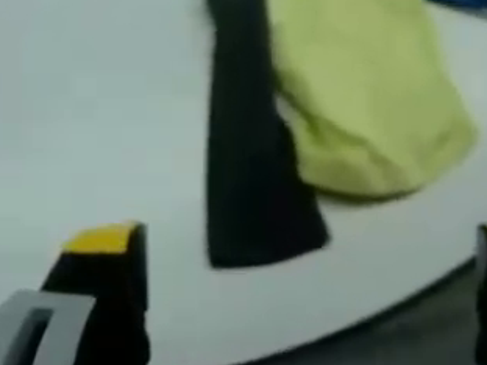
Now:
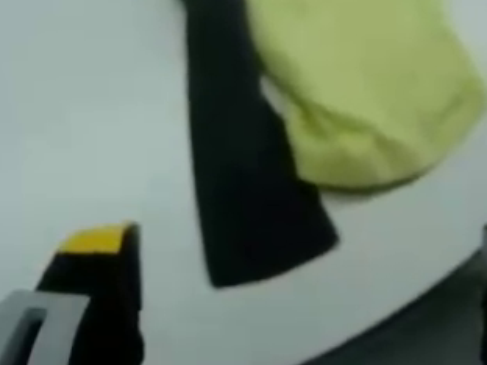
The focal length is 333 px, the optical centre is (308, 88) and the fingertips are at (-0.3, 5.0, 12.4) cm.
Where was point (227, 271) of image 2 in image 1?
[227, 254]
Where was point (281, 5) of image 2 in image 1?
[299, 34]
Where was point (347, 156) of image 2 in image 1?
[345, 165]
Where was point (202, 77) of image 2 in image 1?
[223, 86]
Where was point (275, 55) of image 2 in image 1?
[290, 75]
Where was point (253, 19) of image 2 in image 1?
[273, 43]
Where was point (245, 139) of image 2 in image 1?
[257, 143]
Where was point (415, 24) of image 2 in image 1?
[416, 64]
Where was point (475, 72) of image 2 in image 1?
[465, 112]
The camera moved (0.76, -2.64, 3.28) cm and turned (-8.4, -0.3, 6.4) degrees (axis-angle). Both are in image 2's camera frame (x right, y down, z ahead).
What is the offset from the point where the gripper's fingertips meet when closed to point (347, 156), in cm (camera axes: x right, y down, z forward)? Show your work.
Match in image 1: (345, 165)
Lens distortion: small
Without the rotation = (345, 165) rotated by (8.4, 0.3, -6.4) degrees = (351, 110)
Shift in y = 110 - 156 = -46 px
Pixels from centre = 110 - 88 = 22 px
Depth = (focal length * move down - pixels from centre * move ahead) / shift = (333 * (-2.64) - 22 * 3.28) / (-46) = (-879.12 - 72.16) / (-46) = -951.28 / (-46) = 20.7 cm
Right of the camera = (x - centre x) * depth / focal length = (347 - 308) * 20.7 / 333 = 2.4 cm
Down from the camera = (y - centre y) * depth / focal length = (156 - 88) * 20.7 / 333 = 4.2 cm
From the fingertips = (right, down, depth) - fingertips = (2.4, 4.2, 20.7) - (-0.3, 5.0, 12.4) = (2.7, -0.8, 8.3) cm
Is that point where the fingertips would close? no
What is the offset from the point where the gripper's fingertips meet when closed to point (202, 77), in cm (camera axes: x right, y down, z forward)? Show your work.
Match in image 1: (223, 86)
Lens distortion: small
Without the rotation = (223, 86) rotated by (8.4, 0.3, -6.4) degrees = (222, 46)
Shift in y = 46 - 77 = -31 px
Pixels from centre = 46 - 88 = -42 px
Depth = (focal length * move down - pixels from centre * move ahead) / shift = (333 * (-2.64) - (-42) * 3.28) / (-31) = (-879.12 - (-137.76)) / (-31) = -741.36 / (-31) = 23.9 cm
Right of the camera ≈ -7.9 cm
Down from the camera ≈ -0.9 cm
From the fingertips = (right, down, depth) - fingertips = (-7.9, -0.9, 23.9) - (-0.3, 5.0, 12.4) = (-7.6, -5.9, 11.5) cm
Is that point where the fingertips would close? no
